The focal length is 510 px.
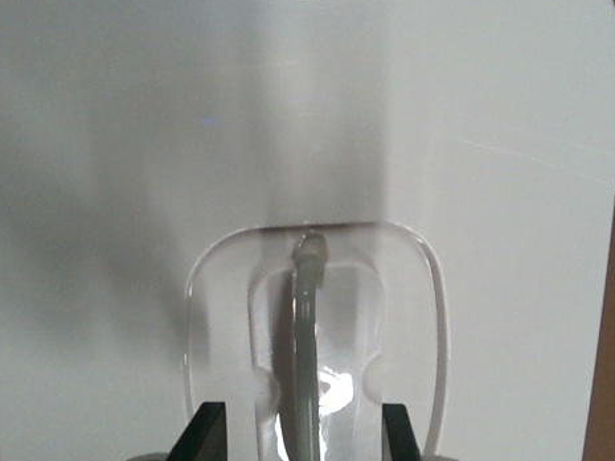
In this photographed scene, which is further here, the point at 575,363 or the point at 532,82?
the point at 575,363

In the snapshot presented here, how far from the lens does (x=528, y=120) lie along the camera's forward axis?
177mm

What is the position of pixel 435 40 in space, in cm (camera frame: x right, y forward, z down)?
(4.1, 16.5, -6.1)

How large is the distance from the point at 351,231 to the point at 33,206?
3.97 inches

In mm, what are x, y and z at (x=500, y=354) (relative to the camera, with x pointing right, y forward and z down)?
(77, 199, 50)

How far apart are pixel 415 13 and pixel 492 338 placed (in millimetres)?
122

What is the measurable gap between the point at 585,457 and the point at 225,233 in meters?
0.398

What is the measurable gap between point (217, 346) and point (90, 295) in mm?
45

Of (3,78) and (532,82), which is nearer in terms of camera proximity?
(3,78)

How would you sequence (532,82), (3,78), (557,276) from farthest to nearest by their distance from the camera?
(557,276) → (532,82) → (3,78)

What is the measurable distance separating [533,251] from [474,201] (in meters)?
0.033

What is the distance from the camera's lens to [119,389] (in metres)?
0.180

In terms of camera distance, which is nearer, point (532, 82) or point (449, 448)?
point (532, 82)

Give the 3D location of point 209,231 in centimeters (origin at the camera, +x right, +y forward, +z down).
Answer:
(-3.2, 17.1, 0.1)

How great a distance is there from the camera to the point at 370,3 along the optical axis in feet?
0.522

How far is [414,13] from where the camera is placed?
0.162 m

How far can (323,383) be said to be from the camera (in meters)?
0.189

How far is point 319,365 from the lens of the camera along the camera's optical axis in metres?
0.186

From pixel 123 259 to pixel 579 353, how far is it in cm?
18.1

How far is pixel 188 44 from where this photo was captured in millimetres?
156

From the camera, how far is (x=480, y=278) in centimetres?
18.9

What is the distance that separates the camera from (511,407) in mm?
206

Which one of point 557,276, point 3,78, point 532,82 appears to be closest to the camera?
point 3,78
